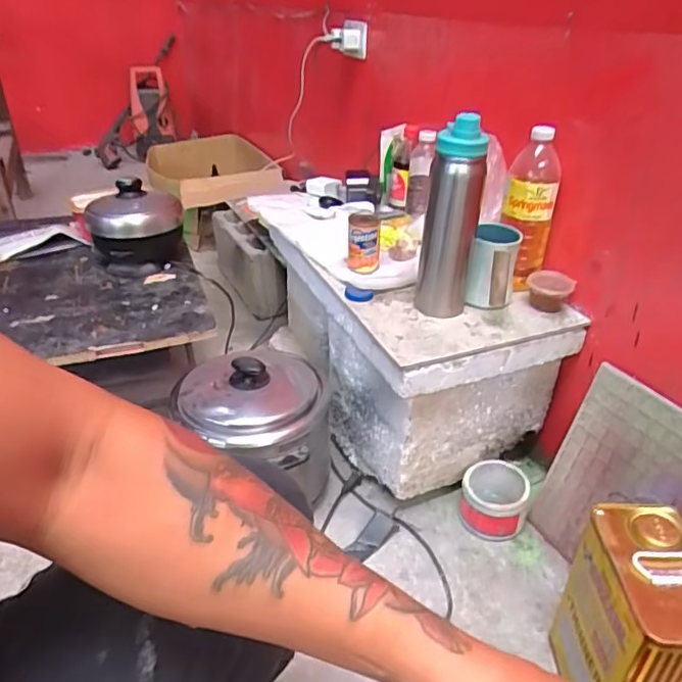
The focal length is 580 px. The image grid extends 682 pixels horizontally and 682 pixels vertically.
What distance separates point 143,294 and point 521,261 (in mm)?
655

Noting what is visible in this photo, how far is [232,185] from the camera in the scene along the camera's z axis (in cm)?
181.0

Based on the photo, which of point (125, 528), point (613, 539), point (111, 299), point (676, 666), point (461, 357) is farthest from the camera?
point (111, 299)

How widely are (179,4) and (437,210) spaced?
6.133ft

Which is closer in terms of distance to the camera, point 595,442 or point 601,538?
point 601,538

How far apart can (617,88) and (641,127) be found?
6.2 cm

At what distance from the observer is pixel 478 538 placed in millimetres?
921

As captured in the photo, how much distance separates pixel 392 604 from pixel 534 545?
70.5 cm

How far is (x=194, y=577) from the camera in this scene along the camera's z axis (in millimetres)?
282

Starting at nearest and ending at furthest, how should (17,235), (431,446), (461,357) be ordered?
1. (461,357)
2. (431,446)
3. (17,235)

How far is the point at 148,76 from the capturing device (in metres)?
2.36

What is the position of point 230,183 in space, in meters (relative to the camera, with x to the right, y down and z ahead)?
(-0.350, -0.499, 1.819)

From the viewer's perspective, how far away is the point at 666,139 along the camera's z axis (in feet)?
2.51

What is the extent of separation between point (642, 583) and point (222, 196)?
61.44 inches

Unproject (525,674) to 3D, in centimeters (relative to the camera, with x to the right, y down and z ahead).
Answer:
(9.7, 17.5, 30.2)

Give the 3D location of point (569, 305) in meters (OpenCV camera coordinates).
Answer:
(0.350, -0.054, 0.882)

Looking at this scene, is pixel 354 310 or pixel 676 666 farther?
pixel 354 310

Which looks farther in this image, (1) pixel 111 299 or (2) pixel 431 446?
(1) pixel 111 299

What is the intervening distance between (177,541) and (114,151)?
2.59 metres

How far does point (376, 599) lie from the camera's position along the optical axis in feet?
0.97

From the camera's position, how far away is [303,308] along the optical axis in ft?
4.04

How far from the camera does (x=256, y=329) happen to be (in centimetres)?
154.0

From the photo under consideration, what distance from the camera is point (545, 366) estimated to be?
2.980 feet
